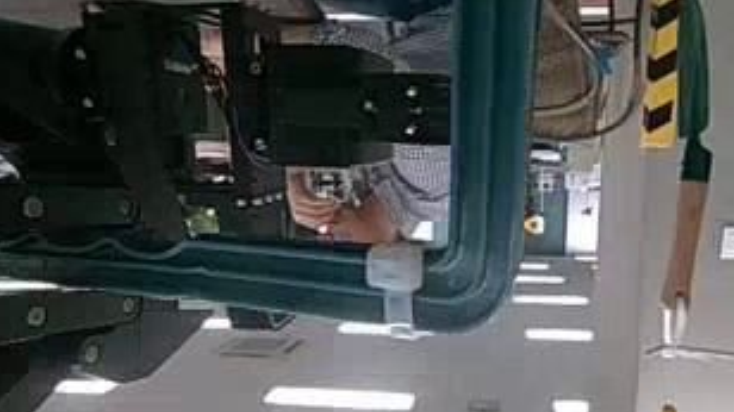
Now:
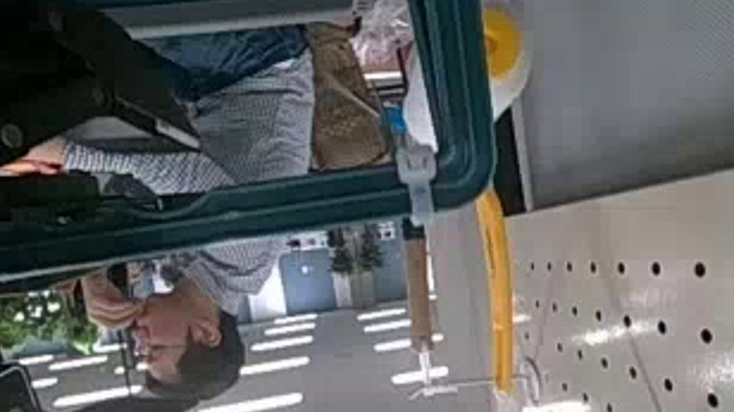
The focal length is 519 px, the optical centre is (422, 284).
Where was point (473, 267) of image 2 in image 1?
[650, 233]
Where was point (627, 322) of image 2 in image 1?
out of view
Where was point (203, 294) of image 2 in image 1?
[387, 213]
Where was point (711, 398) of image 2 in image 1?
out of view
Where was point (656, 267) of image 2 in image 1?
out of view
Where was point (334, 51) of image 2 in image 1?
out of view
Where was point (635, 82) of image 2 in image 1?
out of view
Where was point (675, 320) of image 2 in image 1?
out of view
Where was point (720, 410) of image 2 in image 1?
out of view
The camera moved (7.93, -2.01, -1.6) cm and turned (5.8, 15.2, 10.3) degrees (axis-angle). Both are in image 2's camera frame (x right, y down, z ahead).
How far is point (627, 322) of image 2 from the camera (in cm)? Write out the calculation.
Same point in image 1: out of view, so can't triangulate
Estimated depth ≈ 28.1 cm
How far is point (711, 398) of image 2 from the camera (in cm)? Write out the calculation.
Same point in image 1: out of view, so can't triangulate
Estimated depth ≈ 22.6 cm
